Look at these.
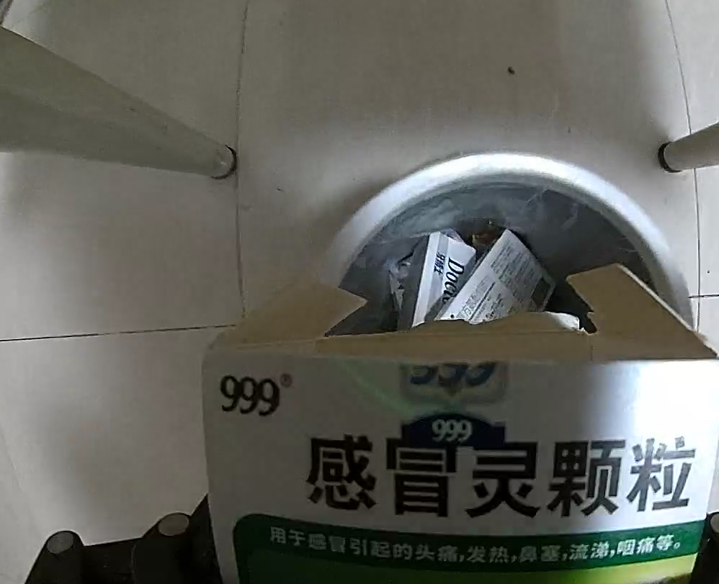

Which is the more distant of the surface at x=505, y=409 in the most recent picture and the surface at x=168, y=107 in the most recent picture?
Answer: surface at x=168, y=107 in the most recent picture
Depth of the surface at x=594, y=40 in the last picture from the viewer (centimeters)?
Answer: 47
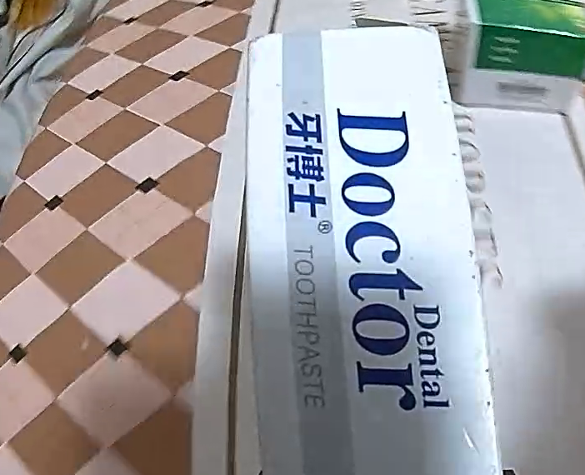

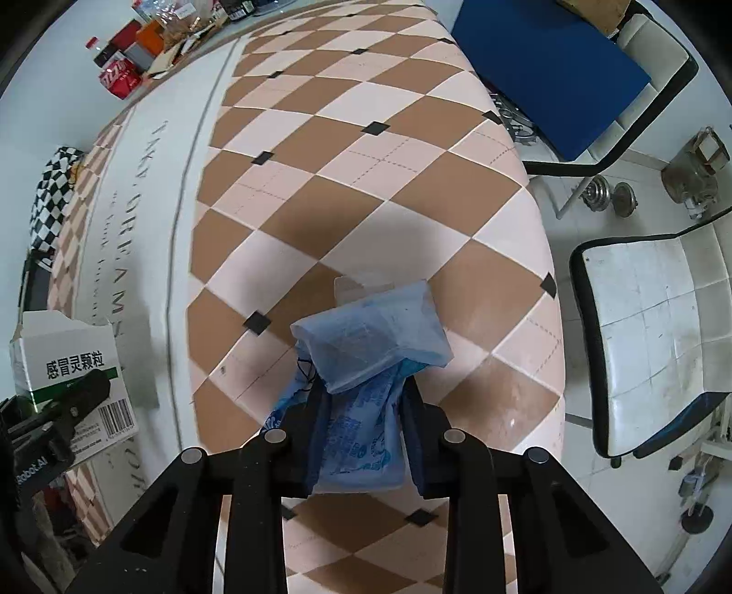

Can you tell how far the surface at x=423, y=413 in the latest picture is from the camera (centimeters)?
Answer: 9
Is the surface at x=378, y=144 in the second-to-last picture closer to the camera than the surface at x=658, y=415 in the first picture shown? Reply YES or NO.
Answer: NO
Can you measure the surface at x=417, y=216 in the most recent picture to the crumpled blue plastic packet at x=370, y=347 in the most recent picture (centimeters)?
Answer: 8
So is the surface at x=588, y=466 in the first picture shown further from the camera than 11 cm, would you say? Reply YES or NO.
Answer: NO
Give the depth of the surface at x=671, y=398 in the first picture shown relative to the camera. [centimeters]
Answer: 6
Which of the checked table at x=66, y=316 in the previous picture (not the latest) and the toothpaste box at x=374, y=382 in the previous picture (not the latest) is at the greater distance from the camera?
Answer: checked table
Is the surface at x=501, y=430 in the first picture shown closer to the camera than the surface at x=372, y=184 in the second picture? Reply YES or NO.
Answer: YES
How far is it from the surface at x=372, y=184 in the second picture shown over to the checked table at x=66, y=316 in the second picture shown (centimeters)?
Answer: 30
